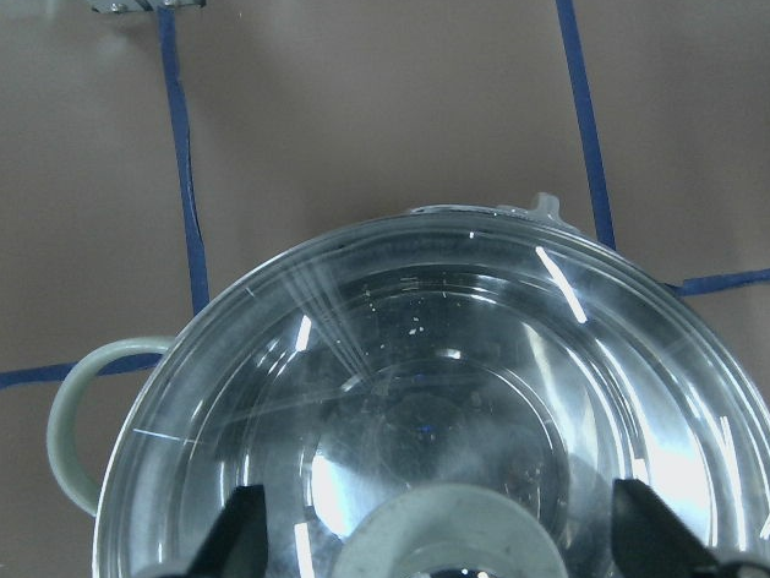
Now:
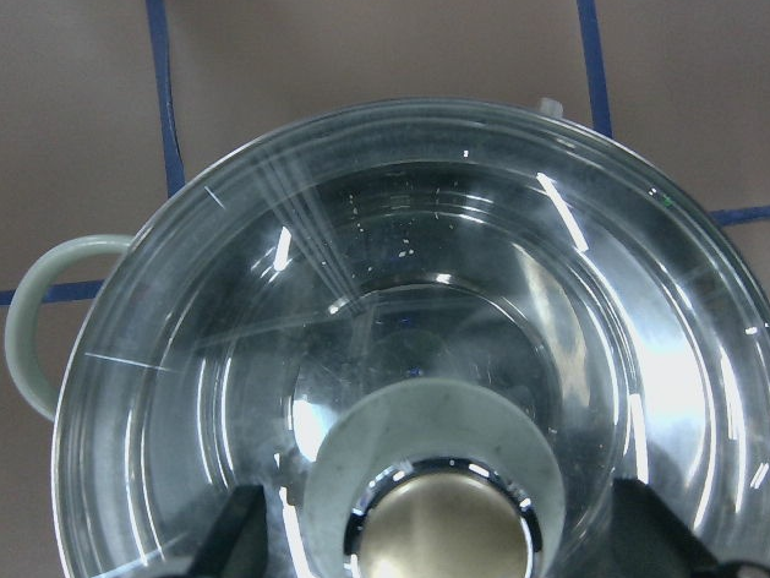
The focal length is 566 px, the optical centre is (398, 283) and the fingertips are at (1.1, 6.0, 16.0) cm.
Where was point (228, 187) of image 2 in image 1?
[261, 290]
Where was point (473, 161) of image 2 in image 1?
[478, 263]
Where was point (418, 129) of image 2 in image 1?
[426, 238]
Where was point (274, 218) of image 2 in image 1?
[299, 311]
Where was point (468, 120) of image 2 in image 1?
[471, 230]
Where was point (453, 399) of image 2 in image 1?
[465, 503]
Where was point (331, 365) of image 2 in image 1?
[346, 440]
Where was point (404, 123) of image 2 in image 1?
[413, 233]
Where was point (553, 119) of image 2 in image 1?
[549, 229]
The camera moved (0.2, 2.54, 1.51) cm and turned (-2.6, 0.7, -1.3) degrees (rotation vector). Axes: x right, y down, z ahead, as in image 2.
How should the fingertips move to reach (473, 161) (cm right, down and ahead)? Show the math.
In image 1: (478, 263)
Lens distortion: small
Without the rotation = (478, 263) rotated by (2.6, -0.7, 1.3) degrees = (472, 239)
Shift in y = 239 - 161 = 78 px
Pixels from centre = 239 - 283 = -44 px
Depth = (focal length × move down - pixels from centre × move ahead) / shift = (566 × 2.54 - (-44) × 1.51) / 78 = (1437.64 - (-66.44)) / 78 = 1504.08 / 78 = 19.3 cm
Right of the camera = (x - centre x) × depth / focal length = (473 - 398) × 19.3 / 566 = 2.6 cm
Down from the camera = (y - centre y) × depth / focal length = (161 - 283) × 19.3 / 566 = -4.2 cm
From the fingertips = (right, down, depth) - fingertips = (2.6, -4.2, 19.3) - (1.1, 6.0, 16.0) = (1.5, -10.2, 3.3) cm
Between the fingers? no
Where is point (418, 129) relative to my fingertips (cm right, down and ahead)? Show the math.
In image 1: (426, 238)
Lens distortion: small
Without the rotation = (426, 238) rotated by (2.6, -0.7, 1.3) degrees = (420, 213)
Shift in y = 213 - 129 = 84 px
Pixels from centre = 213 - 283 = -70 px
Depth = (focal length × move down - pixels from centre × move ahead) / shift = (566 × 2.54 - (-70) × 1.51) / 84 = (1437.64 - (-105.7)) / 84 = 1543.34 / 84 = 18.4 cm
Right of the camera = (x - centre x) × depth / focal length = (418 - 398) × 18.4 / 566 = 0.7 cm
Down from the camera = (y - centre y) × depth / focal length = (129 - 283) × 18.4 / 566 = -5.0 cm
From the fingertips = (right, down, depth) - fingertips = (0.7, -5.0, 18.4) - (1.1, 6.0, 16.0) = (-0.4, -11.0, 2.4) cm
Between the fingers? no
